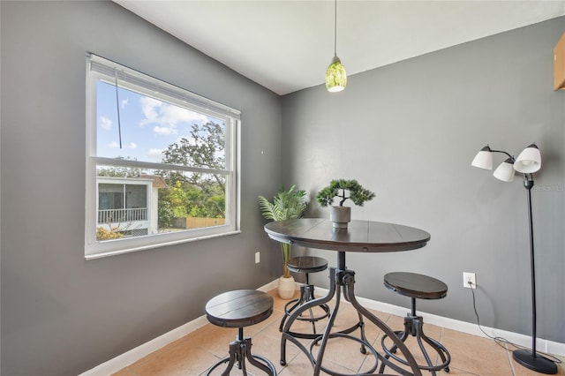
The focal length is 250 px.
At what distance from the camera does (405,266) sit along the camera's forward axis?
2.46 m

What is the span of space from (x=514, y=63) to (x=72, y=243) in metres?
3.51

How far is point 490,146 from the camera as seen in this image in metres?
2.11

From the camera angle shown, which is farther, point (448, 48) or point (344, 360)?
point (448, 48)

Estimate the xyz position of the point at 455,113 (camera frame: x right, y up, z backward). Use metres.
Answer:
(1.59, 0.68, -2.25)

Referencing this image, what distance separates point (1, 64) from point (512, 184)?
3.48m

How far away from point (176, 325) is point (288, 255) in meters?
1.41

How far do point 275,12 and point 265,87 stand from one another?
4.21ft

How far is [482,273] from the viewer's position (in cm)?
212

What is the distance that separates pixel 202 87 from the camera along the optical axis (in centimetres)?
233

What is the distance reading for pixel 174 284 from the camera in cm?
206

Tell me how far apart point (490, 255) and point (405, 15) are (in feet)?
6.80

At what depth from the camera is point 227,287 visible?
8.29 ft

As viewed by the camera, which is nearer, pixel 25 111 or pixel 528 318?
pixel 25 111

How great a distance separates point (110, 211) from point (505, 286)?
3.13 metres

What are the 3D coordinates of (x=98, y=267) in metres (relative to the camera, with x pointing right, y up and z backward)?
(-1.21, -0.53, -1.62)

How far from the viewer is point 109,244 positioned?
1.72 meters

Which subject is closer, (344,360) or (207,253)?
(344,360)

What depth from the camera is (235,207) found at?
9.00ft

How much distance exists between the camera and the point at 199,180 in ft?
7.76

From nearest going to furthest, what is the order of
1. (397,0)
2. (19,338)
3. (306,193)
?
(19,338) < (397,0) < (306,193)

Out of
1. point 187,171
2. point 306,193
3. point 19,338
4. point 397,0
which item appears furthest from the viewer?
point 306,193

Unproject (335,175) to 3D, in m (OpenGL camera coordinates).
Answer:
(0.63, 0.15, -2.92)
